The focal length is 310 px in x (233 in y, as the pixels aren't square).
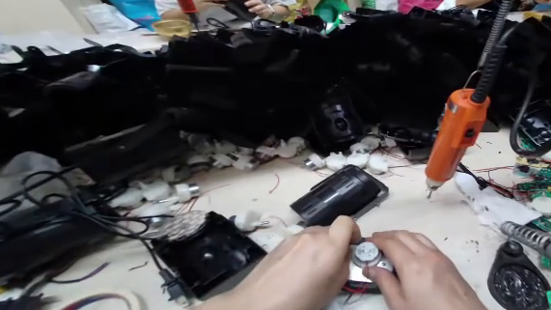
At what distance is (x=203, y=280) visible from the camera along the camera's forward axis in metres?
0.390

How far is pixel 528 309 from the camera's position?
0.929 feet

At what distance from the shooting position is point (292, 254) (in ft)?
0.935

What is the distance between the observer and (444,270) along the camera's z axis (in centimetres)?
26.2

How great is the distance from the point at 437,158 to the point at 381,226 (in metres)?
0.168

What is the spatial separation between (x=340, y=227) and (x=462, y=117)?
0.588ft

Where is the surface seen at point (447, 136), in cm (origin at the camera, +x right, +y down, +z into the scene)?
(15.3, -2.0, 24.9)

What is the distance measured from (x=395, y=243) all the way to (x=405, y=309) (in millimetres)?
72

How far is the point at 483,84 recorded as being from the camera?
0.591 feet

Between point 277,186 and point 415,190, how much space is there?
20.8 centimetres

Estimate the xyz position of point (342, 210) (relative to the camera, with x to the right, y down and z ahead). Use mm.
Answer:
(85, 95, 404)

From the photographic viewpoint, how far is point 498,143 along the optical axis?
466mm

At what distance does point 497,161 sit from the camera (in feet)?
1.435

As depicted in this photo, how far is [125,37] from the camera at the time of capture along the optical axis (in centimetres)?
107.7

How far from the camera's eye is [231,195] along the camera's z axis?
50.5 cm

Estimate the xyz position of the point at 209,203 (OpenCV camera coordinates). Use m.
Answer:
(-0.080, 0.087, 0.495)
